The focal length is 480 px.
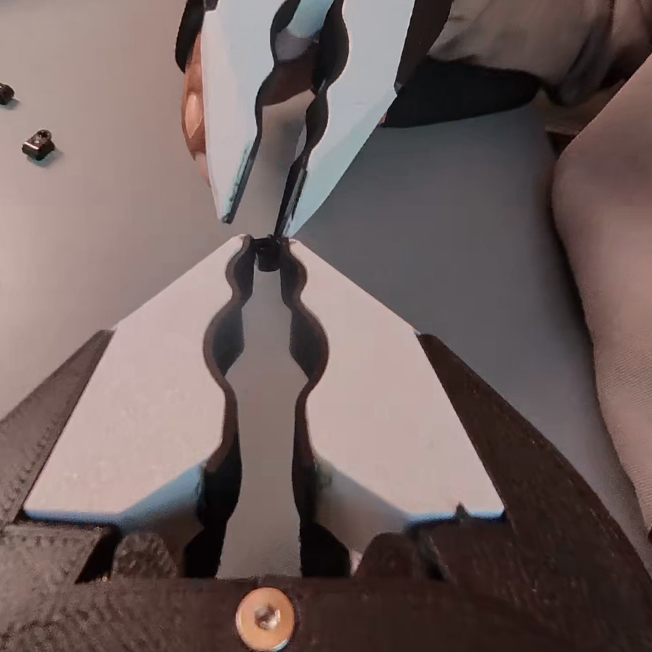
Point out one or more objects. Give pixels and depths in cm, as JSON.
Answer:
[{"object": "grey table", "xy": [79, 210], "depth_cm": 20.7}]

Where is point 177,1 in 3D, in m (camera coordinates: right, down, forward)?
(-0.107, -0.232, 0.315)

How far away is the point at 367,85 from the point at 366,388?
0.379 ft

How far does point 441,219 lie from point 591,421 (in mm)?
118

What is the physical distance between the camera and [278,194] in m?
0.246

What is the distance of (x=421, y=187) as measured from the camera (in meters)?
0.278

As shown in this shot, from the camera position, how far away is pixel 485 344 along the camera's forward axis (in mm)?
232

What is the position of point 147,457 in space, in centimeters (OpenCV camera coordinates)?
(-2.7, 1.9, 7.0)

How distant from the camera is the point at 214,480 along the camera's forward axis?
71 millimetres

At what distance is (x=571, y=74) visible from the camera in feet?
1.104

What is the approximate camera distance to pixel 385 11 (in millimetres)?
162

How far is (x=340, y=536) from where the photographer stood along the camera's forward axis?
7.8 centimetres

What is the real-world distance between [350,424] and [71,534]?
0.138ft

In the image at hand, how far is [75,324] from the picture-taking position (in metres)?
0.181
